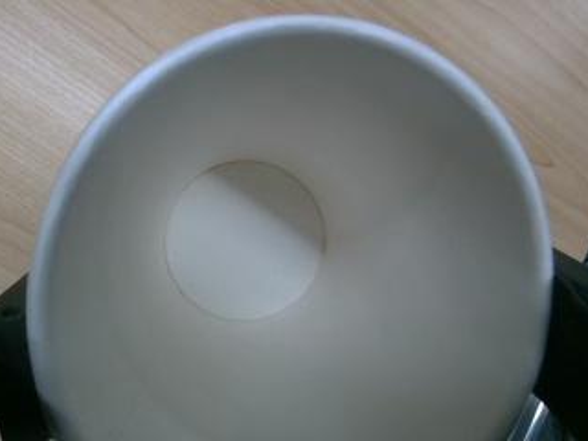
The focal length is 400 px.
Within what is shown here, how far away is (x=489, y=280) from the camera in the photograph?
0.080 m

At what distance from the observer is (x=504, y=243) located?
0.076 m

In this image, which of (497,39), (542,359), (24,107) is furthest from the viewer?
(497,39)

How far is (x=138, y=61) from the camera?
0.165 meters

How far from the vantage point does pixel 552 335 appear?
72mm

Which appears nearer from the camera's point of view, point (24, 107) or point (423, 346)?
point (423, 346)

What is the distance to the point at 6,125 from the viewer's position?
150 mm

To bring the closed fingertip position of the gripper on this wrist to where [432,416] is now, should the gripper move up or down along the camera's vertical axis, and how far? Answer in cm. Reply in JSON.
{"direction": "down", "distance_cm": 3.2}

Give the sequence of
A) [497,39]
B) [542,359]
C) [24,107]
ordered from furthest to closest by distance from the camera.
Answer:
[497,39] > [24,107] > [542,359]

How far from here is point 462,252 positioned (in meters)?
0.084

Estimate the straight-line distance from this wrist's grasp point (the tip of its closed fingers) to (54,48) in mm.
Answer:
134

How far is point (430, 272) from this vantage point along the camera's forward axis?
0.092 metres

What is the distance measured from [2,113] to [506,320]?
0.183 m

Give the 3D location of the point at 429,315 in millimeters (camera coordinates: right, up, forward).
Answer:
(30, -21, 91)

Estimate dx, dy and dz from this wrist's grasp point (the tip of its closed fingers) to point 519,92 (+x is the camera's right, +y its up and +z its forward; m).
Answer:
(0.114, 0.071, 0.098)

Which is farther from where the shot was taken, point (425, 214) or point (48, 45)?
point (48, 45)

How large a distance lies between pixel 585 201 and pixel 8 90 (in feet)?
0.896

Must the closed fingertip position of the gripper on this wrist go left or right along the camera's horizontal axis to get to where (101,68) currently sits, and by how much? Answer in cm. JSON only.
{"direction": "left", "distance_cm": 8.0}

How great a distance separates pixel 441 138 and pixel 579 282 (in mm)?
32

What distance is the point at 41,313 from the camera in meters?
0.053

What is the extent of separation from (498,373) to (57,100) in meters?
0.174

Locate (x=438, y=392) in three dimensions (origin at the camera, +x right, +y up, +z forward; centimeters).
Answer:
(2.9, -3.5, 8.3)

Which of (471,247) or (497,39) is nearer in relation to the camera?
(471,247)

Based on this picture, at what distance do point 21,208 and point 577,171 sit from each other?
0.261 metres

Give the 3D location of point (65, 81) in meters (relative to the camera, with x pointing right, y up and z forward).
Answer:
(-0.095, 0.057, 0.157)

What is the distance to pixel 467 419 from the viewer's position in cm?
7.6
